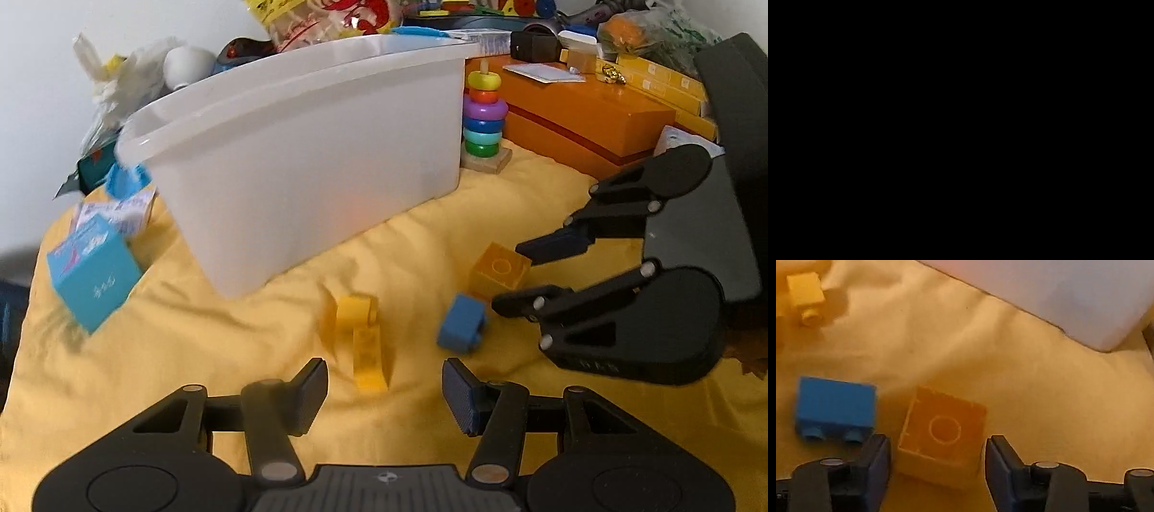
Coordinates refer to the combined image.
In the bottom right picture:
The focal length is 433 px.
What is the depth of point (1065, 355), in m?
0.229
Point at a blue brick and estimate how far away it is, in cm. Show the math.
Pixel: (836, 408)
Edge pixels: (794, 408), (875, 415)
Apparent size = √((875 − 794)² + (415 − 408)²) = 81 px
Real size ≈ 3.1 cm
Depth = focal length × real size ÷ apparent size = 433 × 3.1 ÷ 81 = 16.6 cm
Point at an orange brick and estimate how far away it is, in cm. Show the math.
Pixel: (942, 436)
Edge pixels: (930, 484), (956, 396)
Apparent size = √((956 − 930)² + (484 − 396)²) = 92 px
Real size ≈ 3.5 cm
Depth = focal length × real size ÷ apparent size = 433 × 3.5 ÷ 92 = 16.5 cm
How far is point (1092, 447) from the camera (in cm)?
18.6
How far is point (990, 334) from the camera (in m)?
0.224
